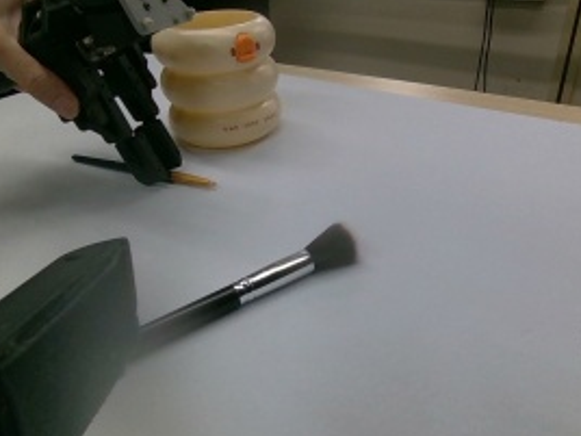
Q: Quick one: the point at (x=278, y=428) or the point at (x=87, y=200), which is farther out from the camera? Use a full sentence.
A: Of the two, the point at (x=87, y=200) and the point at (x=278, y=428), the farther is the point at (x=87, y=200).
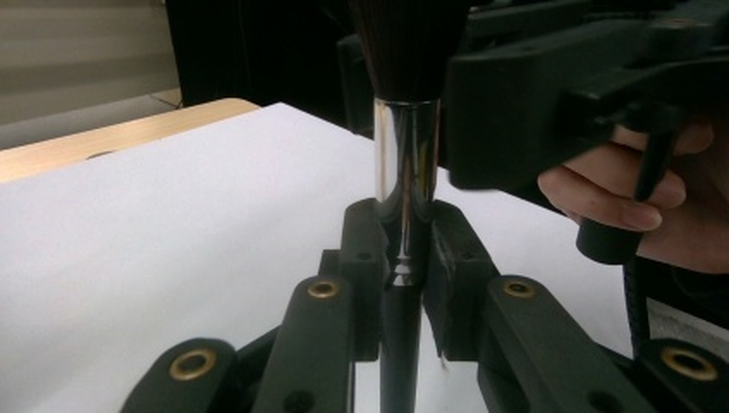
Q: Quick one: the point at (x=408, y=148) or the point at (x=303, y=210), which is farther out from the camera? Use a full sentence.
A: Of the two, the point at (x=303, y=210) and the point at (x=408, y=148), the farther is the point at (x=303, y=210).
